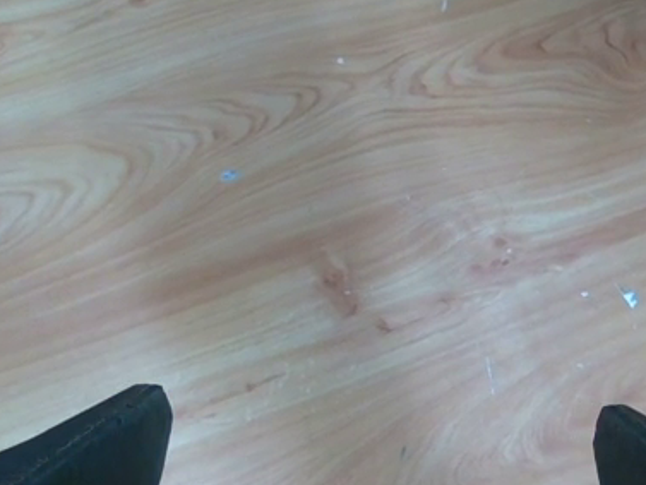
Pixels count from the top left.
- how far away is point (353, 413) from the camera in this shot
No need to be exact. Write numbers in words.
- thirty-nine centimetres
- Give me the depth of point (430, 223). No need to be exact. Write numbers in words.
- forty centimetres
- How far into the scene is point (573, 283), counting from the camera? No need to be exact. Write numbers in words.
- forty-one centimetres
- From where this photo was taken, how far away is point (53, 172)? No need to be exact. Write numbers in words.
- thirty-seven centimetres
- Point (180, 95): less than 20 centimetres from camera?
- no
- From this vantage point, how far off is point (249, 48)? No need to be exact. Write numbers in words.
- thirty-nine centimetres
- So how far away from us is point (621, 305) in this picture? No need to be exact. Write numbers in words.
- forty-one centimetres
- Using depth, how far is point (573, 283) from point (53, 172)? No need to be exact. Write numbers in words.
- twenty-eight centimetres
